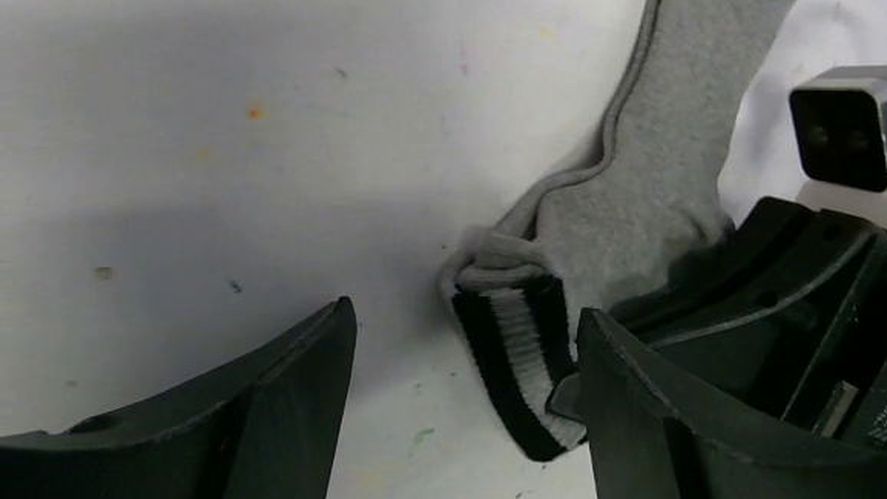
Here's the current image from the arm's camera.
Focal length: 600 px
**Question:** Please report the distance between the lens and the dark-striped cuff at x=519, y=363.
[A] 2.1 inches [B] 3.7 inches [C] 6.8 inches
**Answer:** [C]

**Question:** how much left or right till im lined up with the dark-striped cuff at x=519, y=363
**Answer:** Right by 0.6 inches.

